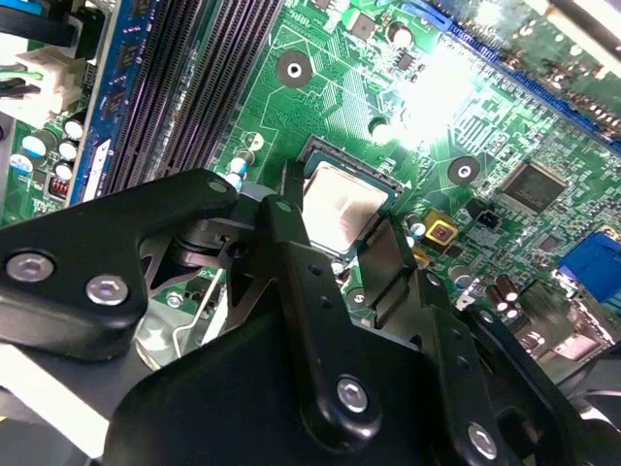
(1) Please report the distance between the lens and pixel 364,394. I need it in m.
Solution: 0.064 m
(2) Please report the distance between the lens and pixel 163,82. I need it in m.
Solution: 0.127 m
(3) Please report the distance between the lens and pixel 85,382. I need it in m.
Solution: 0.061 m
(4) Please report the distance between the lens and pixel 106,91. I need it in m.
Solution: 0.108 m
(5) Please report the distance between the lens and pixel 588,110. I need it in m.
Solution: 0.101 m
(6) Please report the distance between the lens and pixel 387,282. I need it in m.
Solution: 0.131 m
